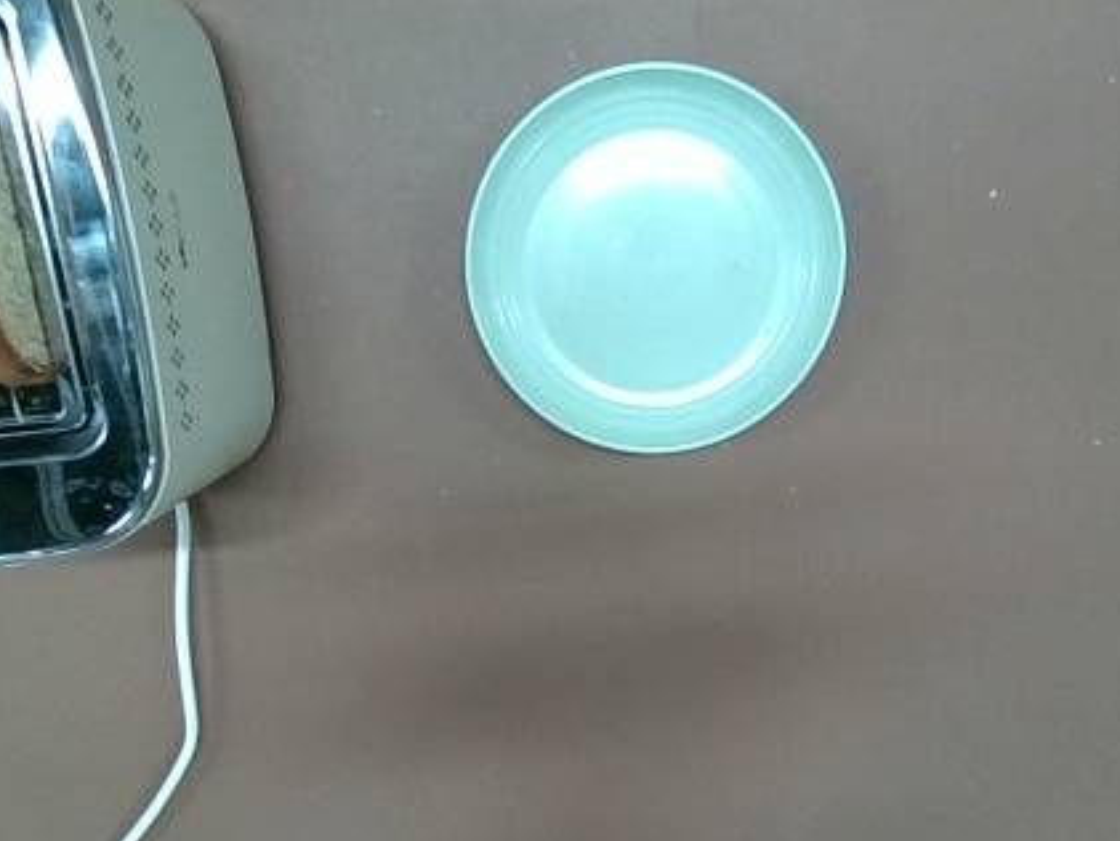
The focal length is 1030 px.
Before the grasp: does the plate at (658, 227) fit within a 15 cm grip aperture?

no

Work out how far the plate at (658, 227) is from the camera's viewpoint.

about 54.9 cm

